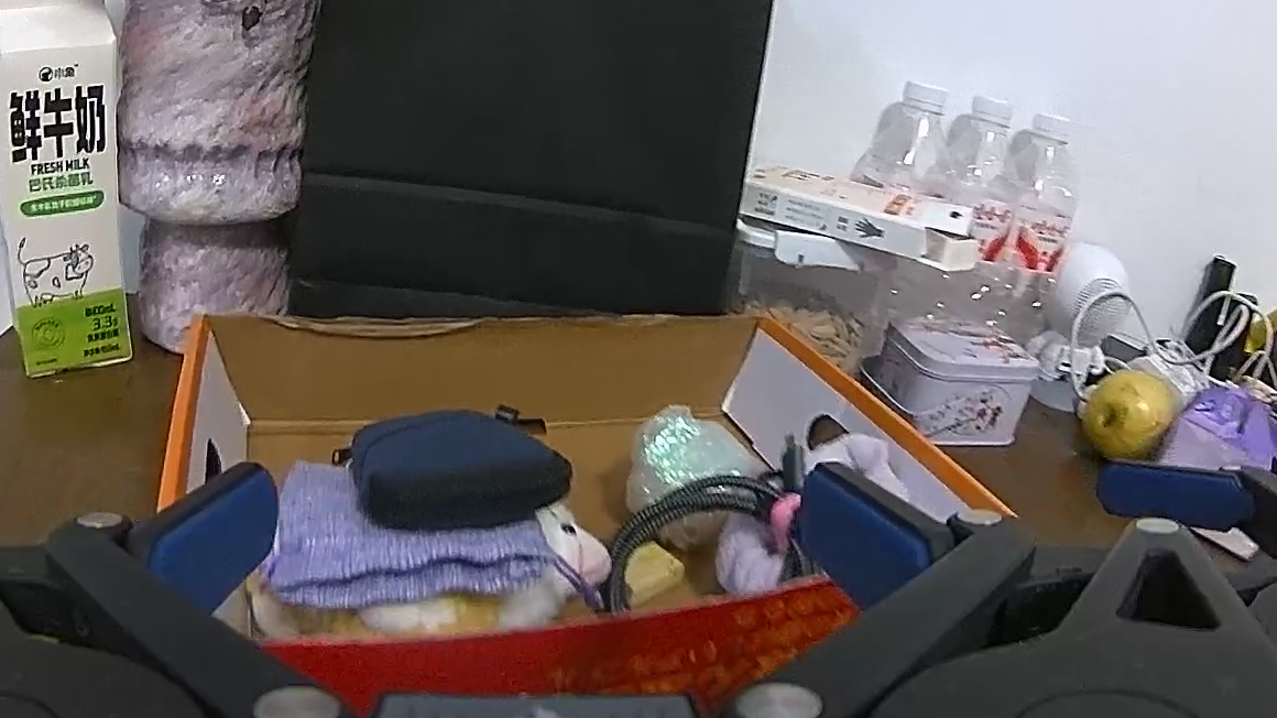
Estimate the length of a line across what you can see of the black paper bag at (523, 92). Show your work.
Real size ≈ 25.0 cm
Edges: (311, 69), (752, 117)
Size in pixels = √((752 - 311)² + (117 - 69)²) = 444 px
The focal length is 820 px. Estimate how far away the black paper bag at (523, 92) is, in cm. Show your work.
Distance = focal length · real size / size in pixels = 820 · 25.0 / 444 = 46.2 cm
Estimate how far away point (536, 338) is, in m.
0.45
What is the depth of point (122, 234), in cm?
48.4
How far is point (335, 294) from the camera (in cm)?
47.8
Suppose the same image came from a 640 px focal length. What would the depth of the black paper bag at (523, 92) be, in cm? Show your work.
Distance = focal length · real size / size in pixels = 640 · 25.0 / 444 = 36.0 cm
